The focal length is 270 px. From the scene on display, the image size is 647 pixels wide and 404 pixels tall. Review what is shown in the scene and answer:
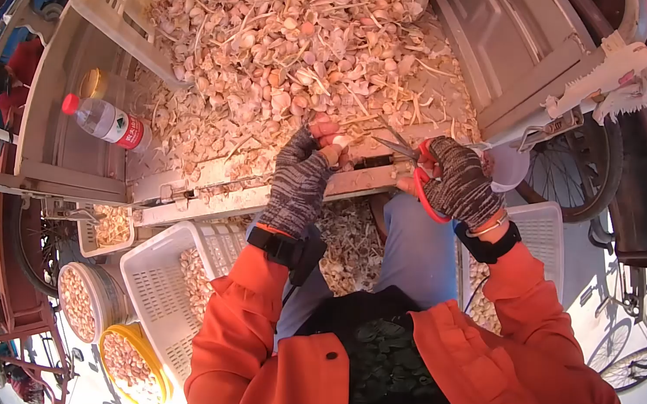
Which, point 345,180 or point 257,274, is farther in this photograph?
point 345,180

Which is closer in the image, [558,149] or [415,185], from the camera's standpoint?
[415,185]

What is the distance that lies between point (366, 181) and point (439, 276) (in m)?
0.209

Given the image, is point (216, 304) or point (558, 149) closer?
point (216, 304)

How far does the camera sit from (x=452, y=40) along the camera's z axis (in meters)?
0.419

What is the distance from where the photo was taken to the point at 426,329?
0.846 ft

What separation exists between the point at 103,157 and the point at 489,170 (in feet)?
3.907

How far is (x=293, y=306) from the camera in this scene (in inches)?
17.50

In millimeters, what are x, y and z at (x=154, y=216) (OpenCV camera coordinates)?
(-353, 31, 477)

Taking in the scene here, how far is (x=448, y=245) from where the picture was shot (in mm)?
426

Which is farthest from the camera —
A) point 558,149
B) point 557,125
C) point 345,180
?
point 558,149

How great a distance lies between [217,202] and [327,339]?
1.019 ft

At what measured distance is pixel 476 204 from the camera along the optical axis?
0.288 meters

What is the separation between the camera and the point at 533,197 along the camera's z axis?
81.1cm

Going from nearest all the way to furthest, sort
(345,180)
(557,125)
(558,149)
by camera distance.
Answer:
(557,125)
(345,180)
(558,149)

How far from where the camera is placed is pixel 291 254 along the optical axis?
33.0 cm

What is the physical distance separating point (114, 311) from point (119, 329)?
0.490 feet

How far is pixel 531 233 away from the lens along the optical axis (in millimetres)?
727

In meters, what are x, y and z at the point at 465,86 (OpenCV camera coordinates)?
(0.269, -0.219, 0.422)

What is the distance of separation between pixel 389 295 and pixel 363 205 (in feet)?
1.437

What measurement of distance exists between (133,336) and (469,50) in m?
1.166

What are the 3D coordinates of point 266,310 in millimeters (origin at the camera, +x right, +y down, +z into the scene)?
(-67, 128, 293)

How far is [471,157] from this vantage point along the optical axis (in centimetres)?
29.6
